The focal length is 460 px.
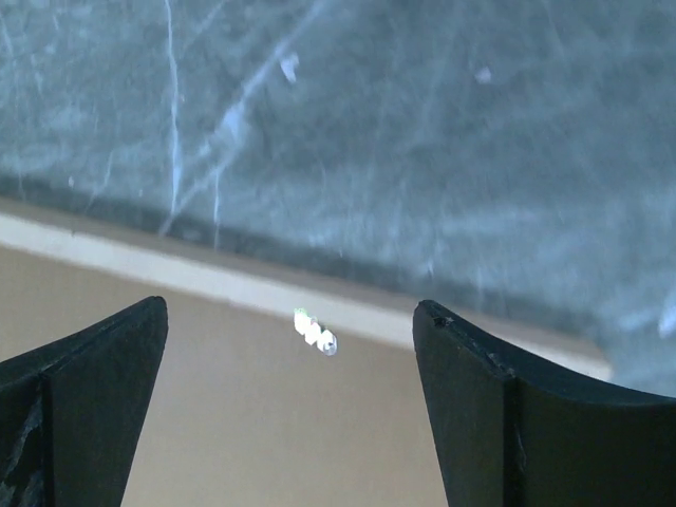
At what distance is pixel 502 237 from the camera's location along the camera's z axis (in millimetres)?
201

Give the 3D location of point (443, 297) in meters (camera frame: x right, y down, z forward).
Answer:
(0.047, 0.020, 0.211)

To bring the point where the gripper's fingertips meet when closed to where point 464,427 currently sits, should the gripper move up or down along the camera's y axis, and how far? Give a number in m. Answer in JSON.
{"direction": "down", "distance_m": 0.020}

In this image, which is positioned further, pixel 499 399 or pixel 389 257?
pixel 389 257

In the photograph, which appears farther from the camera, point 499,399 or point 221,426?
point 221,426

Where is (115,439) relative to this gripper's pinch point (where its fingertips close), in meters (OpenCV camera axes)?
(-0.037, 0.027, -0.043)

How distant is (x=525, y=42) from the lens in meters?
0.177

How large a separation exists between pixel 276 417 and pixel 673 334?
7.36 inches

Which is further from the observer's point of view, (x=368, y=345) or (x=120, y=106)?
(x=368, y=345)

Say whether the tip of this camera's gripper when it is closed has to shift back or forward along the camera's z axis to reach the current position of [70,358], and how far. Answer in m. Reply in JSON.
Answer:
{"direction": "back", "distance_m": 0.060}

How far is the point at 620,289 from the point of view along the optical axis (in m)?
0.204

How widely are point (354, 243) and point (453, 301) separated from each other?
52 millimetres

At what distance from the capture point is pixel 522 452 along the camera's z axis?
7.6cm

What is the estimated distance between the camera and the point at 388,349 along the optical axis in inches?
8.69

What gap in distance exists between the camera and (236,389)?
0.231m

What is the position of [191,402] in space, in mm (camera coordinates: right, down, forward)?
(-77, 79, 236)

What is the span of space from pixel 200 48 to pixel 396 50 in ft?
0.262

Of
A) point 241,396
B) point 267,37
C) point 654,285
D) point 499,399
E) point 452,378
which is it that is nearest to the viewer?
point 499,399

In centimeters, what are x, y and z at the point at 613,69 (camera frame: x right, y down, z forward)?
(10.3, -6.9, 17.8)

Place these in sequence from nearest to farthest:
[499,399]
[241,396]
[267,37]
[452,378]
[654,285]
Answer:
1. [499,399]
2. [452,378]
3. [267,37]
4. [654,285]
5. [241,396]

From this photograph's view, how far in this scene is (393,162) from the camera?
194mm

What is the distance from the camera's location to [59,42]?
0.187 m

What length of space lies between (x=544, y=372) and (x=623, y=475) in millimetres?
31

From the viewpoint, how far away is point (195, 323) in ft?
0.730

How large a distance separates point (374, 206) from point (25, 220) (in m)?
0.155

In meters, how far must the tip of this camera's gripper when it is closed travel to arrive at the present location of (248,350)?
0.085

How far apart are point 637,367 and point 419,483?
0.119 metres
